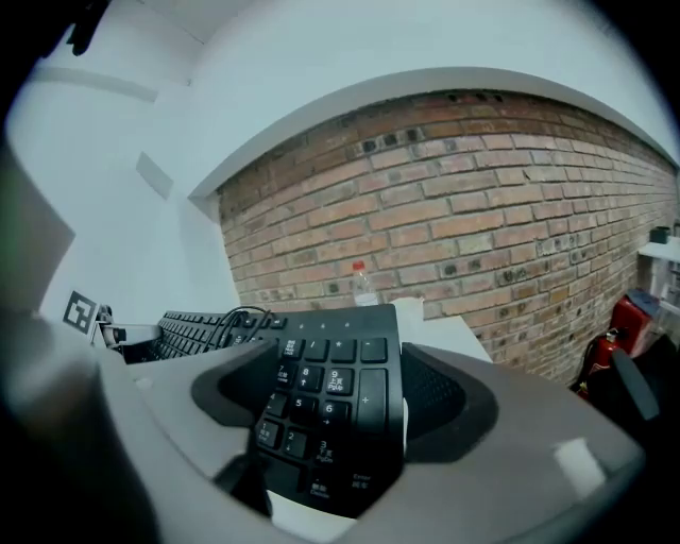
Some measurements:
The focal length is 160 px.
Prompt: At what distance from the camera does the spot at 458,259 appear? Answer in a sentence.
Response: The estimated depth of the spot at 458,259 from the camera is 39.2 cm.

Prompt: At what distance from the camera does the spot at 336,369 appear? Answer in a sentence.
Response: The estimated depth of the spot at 336,369 from the camera is 8.4 cm.

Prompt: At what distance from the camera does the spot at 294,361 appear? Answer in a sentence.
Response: The estimated depth of the spot at 294,361 from the camera is 9.3 cm.

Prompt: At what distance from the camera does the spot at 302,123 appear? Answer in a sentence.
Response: The estimated depth of the spot at 302,123 from the camera is 37.5 cm.

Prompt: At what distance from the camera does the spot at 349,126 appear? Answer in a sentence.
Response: The estimated depth of the spot at 349,126 from the camera is 41.4 cm.

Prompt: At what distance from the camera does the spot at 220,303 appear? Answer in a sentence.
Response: The estimated depth of the spot at 220,303 from the camera is 61.9 cm.

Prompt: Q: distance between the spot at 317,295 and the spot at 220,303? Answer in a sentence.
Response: As the crow flies, the spot at 317,295 to the spot at 220,303 is 46.3 cm.

